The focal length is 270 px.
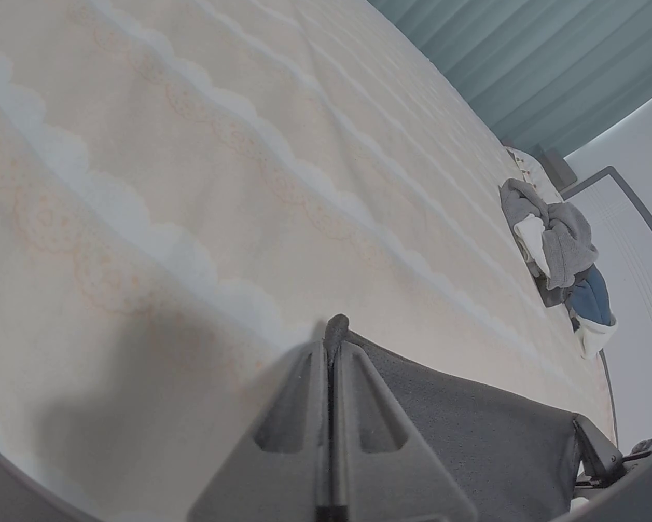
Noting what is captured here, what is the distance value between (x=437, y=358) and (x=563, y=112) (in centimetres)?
177.4

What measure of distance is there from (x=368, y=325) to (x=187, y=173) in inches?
3.84

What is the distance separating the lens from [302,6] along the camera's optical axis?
0.236m

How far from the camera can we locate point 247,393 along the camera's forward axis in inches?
3.14

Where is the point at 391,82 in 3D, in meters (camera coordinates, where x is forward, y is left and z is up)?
(0.300, -0.088, 0.233)

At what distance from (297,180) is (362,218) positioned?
43 millimetres

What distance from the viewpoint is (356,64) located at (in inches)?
9.72

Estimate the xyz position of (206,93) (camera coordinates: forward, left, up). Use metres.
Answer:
(0.108, 0.059, 0.079)

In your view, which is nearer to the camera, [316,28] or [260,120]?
[260,120]

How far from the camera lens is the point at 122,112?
79 millimetres

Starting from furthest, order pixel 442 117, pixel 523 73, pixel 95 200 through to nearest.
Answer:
pixel 523 73 > pixel 442 117 > pixel 95 200

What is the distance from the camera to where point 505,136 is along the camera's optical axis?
1.270 meters

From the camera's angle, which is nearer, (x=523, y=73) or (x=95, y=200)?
(x=95, y=200)

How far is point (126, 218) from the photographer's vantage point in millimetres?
73

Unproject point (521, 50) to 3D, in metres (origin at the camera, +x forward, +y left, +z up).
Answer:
(0.885, -0.991, 0.998)

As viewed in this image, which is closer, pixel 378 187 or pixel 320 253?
pixel 320 253

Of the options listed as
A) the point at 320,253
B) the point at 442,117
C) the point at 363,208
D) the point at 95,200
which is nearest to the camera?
the point at 95,200

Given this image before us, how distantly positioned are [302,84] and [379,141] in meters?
0.076

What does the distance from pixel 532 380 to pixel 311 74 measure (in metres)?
0.350

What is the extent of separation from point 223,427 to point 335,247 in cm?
8.4

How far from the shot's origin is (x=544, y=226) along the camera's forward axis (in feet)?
1.212

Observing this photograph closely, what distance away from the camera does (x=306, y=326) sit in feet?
0.333

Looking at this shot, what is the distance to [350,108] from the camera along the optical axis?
0.191m
